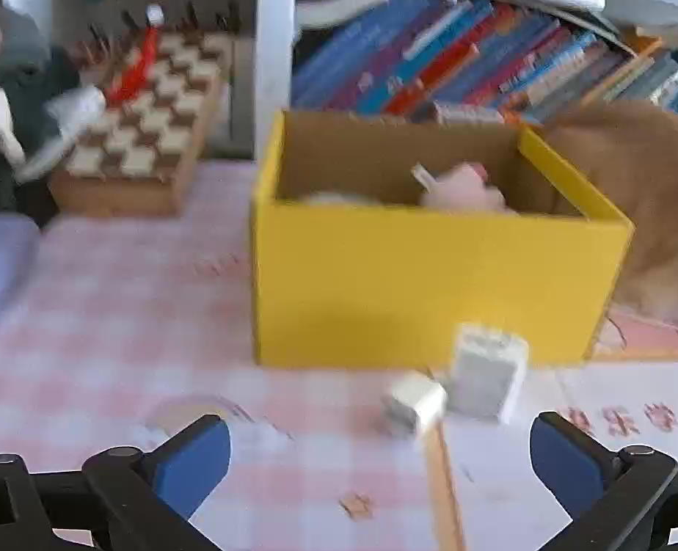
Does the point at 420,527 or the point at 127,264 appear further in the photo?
the point at 127,264

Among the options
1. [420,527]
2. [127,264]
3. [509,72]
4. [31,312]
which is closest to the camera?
[420,527]

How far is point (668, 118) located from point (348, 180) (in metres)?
0.34

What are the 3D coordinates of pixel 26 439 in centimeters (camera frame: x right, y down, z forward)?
(-19.3, 9.7, 28.5)

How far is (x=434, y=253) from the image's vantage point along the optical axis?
316 mm

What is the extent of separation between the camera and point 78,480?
85 millimetres

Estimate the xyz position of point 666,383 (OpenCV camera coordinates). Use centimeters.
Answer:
(24.9, 8.2, 35.9)

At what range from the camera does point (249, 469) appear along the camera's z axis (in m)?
0.29

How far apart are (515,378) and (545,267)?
0.239ft

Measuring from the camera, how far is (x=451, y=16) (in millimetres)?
656

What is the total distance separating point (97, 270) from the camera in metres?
0.45

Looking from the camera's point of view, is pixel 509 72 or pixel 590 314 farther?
pixel 509 72

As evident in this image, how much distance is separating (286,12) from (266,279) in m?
0.41

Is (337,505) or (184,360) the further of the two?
(184,360)

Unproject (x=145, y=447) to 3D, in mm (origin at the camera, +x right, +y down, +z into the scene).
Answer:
(-113, 98, 292)

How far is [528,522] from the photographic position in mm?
261

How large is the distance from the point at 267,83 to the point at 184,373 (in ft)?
1.34

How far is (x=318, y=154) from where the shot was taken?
19.49 inches

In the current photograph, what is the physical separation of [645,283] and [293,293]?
1.064 feet

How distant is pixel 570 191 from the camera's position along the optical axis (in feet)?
1.30

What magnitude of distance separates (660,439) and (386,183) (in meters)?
0.33

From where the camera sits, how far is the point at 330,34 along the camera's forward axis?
0.69 m

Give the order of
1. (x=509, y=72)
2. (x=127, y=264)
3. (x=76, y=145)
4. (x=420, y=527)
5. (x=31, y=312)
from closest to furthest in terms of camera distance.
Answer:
(x=420, y=527) < (x=31, y=312) < (x=127, y=264) < (x=76, y=145) < (x=509, y=72)
